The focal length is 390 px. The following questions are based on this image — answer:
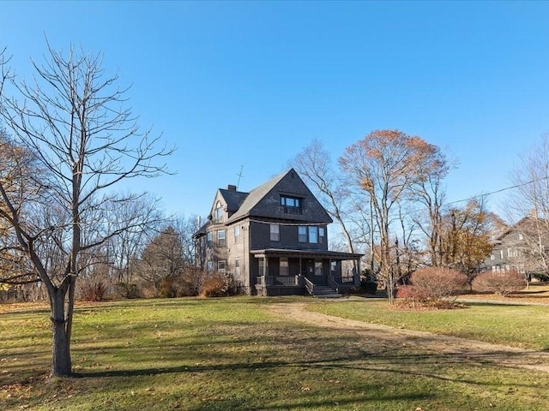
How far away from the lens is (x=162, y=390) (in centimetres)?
618

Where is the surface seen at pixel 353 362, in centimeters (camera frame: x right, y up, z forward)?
(150, -297, 741)

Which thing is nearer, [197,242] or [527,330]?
[527,330]

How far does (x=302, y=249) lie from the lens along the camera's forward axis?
3359 cm

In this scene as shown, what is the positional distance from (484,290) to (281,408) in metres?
32.6

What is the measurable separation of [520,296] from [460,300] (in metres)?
7.02

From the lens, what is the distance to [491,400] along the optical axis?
525cm

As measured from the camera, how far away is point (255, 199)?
1335 inches

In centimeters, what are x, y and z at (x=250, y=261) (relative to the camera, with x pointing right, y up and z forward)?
(-187, -445, 3111)

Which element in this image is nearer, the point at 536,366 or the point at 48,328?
the point at 536,366

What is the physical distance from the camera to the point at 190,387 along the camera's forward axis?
6.24 meters

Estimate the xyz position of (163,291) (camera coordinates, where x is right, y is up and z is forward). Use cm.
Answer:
(-884, -686, 3122)

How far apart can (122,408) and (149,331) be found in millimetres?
6379

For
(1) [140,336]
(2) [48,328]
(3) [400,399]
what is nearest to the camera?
(3) [400,399]

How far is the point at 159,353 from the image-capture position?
8.69m

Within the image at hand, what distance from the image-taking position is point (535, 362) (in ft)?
24.2

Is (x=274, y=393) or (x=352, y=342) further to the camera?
(x=352, y=342)

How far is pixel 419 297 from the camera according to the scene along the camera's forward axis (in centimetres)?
1906

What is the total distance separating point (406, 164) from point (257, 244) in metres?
17.2

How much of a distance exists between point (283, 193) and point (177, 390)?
92.6 ft

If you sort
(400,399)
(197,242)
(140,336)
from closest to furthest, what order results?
(400,399)
(140,336)
(197,242)

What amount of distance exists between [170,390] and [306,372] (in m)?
2.29

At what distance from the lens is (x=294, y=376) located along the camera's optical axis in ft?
21.7
